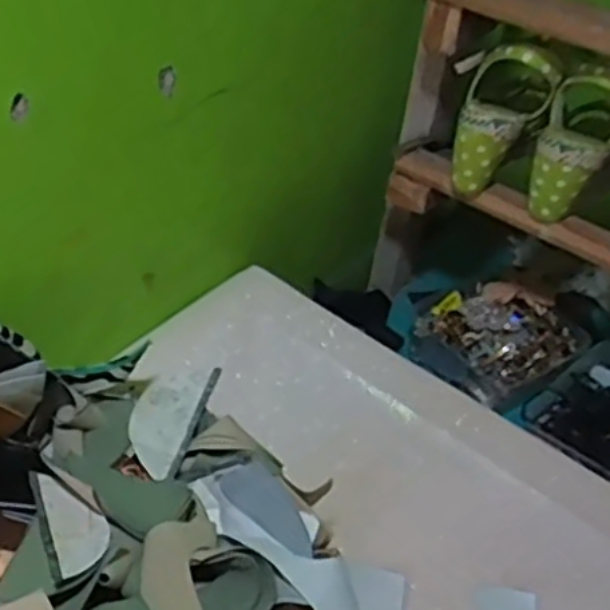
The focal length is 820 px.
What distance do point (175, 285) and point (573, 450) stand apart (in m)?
0.442

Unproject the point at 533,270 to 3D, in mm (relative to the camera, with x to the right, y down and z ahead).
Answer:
(304, -43, 1200)

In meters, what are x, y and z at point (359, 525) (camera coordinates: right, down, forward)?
(0.045, 0.191, 0.717)

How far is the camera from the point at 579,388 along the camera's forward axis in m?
0.976

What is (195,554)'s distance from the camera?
539mm

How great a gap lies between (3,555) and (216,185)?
45.8cm

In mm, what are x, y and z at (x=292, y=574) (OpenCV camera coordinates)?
(-9, 182, 549)

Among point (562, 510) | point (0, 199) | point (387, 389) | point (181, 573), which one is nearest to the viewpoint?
point (181, 573)

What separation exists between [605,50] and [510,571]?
0.445 m

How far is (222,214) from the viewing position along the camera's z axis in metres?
0.881

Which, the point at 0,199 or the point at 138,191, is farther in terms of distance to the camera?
the point at 138,191

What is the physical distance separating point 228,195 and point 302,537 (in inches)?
15.96

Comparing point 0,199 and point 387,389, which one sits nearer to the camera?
point 0,199

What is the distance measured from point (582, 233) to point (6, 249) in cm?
54.0

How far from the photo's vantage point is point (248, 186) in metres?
0.885

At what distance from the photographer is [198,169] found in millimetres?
806

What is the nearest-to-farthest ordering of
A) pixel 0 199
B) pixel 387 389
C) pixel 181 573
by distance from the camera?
pixel 181 573
pixel 0 199
pixel 387 389

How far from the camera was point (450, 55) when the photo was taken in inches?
34.28

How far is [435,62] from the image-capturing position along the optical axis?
2.947 feet

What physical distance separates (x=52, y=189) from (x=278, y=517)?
0.318 m

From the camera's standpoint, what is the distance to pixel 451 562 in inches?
27.52

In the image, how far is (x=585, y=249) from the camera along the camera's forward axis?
2.796ft
